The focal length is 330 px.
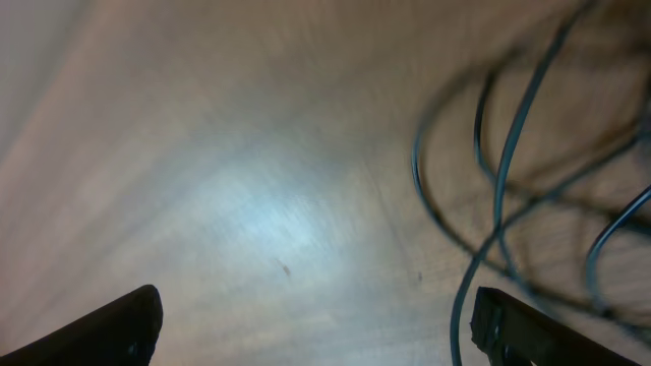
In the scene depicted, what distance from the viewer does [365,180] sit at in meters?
0.22

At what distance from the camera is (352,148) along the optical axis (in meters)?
0.22

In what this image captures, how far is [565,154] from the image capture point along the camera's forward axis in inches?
6.57

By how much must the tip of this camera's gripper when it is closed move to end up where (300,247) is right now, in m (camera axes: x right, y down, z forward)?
(-0.017, 0.015, 0.158)

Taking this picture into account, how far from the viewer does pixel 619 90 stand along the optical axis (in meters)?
0.15

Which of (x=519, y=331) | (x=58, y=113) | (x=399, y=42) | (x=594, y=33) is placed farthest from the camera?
(x=58, y=113)

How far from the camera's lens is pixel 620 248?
0.527ft

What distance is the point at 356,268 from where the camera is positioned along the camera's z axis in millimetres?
232

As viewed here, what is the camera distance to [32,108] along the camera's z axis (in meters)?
0.43

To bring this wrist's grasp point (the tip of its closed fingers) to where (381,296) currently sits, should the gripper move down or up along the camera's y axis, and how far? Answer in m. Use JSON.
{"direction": "down", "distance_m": 0.043}

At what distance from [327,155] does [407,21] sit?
0.320ft

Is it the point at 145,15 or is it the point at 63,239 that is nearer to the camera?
the point at 145,15

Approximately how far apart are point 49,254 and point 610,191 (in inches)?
24.23

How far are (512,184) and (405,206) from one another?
6.1cm

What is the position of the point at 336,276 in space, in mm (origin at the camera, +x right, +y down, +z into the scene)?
(10, 69, 241)

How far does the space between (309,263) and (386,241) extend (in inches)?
2.55

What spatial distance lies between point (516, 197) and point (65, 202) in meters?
0.50

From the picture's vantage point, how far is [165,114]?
0.31 m

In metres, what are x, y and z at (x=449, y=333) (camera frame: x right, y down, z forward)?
(0.080, 0.096, 0.206)

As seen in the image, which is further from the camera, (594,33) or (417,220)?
(417,220)

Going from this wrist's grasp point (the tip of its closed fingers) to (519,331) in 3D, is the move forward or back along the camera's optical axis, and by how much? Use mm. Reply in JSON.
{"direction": "back", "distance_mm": 18}

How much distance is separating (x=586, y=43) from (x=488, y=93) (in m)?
0.05

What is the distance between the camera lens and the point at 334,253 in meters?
0.24

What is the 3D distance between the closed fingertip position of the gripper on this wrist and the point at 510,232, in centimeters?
13.7

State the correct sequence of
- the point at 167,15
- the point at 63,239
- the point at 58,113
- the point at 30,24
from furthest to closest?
the point at 63,239
the point at 58,113
the point at 30,24
the point at 167,15

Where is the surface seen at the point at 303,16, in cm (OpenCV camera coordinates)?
(-1.3, -11.5, 22.8)

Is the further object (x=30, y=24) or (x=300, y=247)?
(x=30, y=24)
